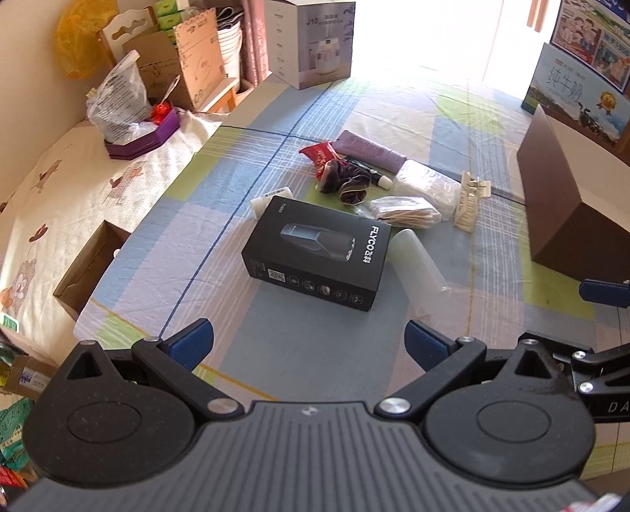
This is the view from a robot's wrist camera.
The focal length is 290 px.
How much farther than the point at column 216, row 163 is the point at column 148, row 129 from the camera? It's 44.6 centimeters deeper.
Ranking the point at column 218, row 415 and the point at column 91, row 192 by distance from the camera, which comes out farther? The point at column 91, row 192 is more distant.
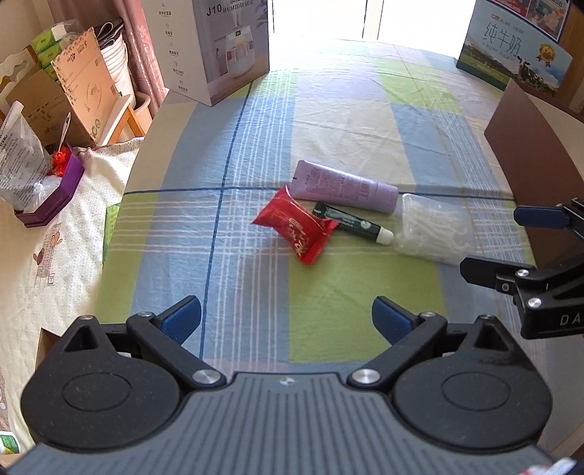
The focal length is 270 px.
Ranking the point at column 216, row 166 and the point at column 463, row 231 by distance from the camera, which comes out farther? The point at column 216, row 166 is more distant.
